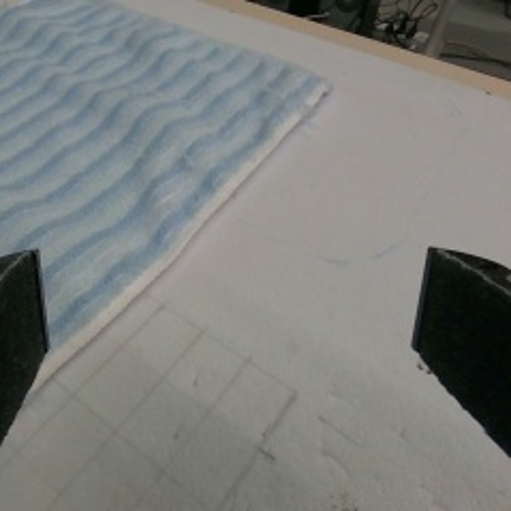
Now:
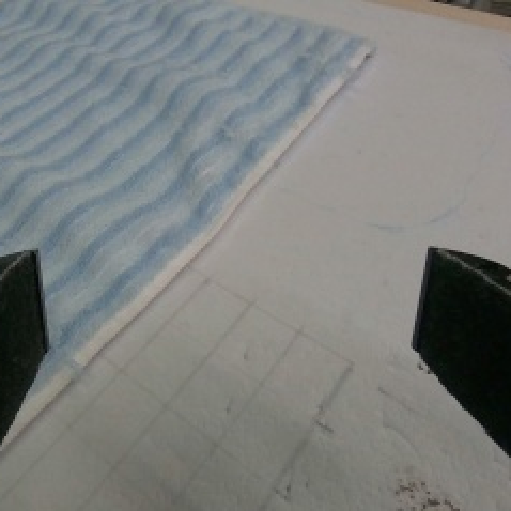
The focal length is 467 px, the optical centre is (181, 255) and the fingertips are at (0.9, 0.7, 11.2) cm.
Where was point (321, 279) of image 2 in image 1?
[271, 309]
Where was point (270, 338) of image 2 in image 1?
[219, 366]
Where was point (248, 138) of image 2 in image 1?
[208, 168]
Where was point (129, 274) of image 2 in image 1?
[85, 299]
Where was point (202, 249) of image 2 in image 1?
[157, 276]
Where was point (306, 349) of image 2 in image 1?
[254, 377]
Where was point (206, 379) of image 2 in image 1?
[155, 405]
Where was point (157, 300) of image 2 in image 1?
[111, 325]
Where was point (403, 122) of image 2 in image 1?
[353, 160]
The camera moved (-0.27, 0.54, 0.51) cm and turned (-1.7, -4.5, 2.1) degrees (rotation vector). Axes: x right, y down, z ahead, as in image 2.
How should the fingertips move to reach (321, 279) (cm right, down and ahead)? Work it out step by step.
In image 1: (271, 309)
Lens distortion: small
Without the rotation = (271, 309) rotated by (1.7, 4.5, -2.1) degrees = (311, 292)
Disparity in y = 292 − 279 = 13 px
Pixels from centre = 292 − 255 = 37 px
Depth = (focal length × move down − pixels from centre × move ahead) ÷ disparity = (467 × 0.54 − 37 × 0.51) ÷ 13 = (252.18 − 18.87) ÷ 13 = 233.31 ÷ 13 = 17.9 cm
Right of the camera = (x − centre x) × depth ÷ focal length = (321 − 181) × 17.9 ÷ 467 = 5.4 cm
Down from the camera = (y − centre y) × depth ÷ focal length = (279 − 255) × 17.9 ÷ 467 = 0.9 cm
From the fingertips = (right, down, depth) − fingertips = (5.4, 0.9, 17.9) − (0.9, 0.7, 11.2) = (4.5, 0.2, 6.7) cm
If I closed now, would that point be between the fingertips? no
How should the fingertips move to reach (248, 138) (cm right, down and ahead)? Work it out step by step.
In image 1: (208, 168)
Lens distortion: small, but the parallax is too slight for a reliable depth
Depth ≈ 23.1 cm
Right of the camera = (x − centre x) × depth ÷ focal length = (248 − 181) × 23.1 ÷ 467 = 3.3 cm
Down from the camera = (y − centre y) × depth ÷ focal length = (138 − 255) × 23.1 ÷ 467 = -5.8 cm
From the fingertips = (right, down, depth) − fingertips = (3.3, -5.8, 23.1) − (0.9, 0.7, 11.2) = (2.4, -6.5, 11.9) cm
If I closed now, would that point be between the fingertips? no
